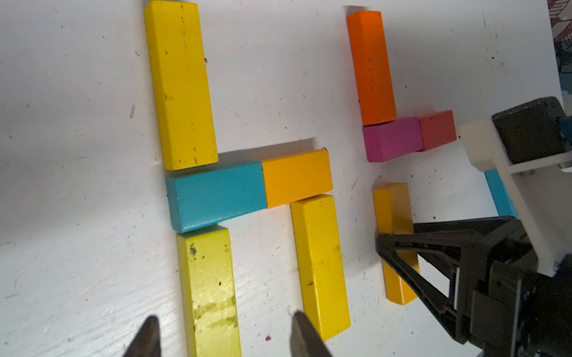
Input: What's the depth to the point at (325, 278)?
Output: 24.7 cm
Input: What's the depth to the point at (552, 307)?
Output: 23.0 cm
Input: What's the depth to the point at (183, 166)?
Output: 17.8 cm
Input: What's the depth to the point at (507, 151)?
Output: 21.4 cm
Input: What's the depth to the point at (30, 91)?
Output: 13.8 cm
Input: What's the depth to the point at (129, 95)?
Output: 16.9 cm
